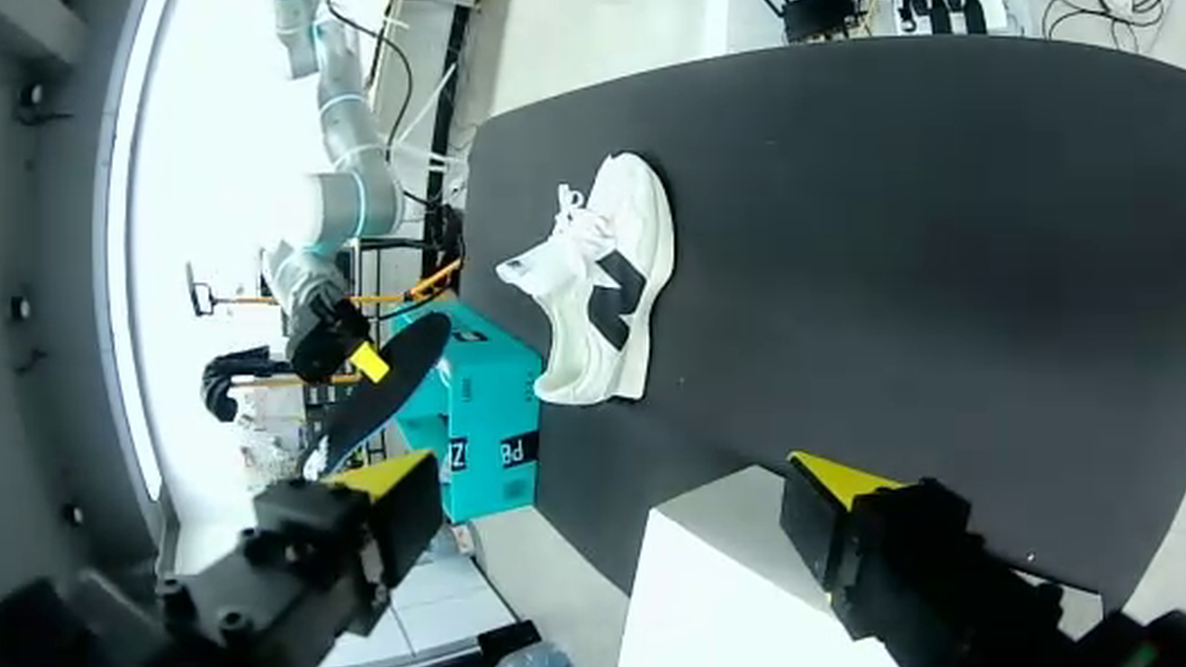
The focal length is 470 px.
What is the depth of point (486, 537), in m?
2.932
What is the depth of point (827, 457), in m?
0.366
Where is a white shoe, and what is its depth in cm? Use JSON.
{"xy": [598, 277], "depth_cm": 49.4}
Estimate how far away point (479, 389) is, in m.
0.672
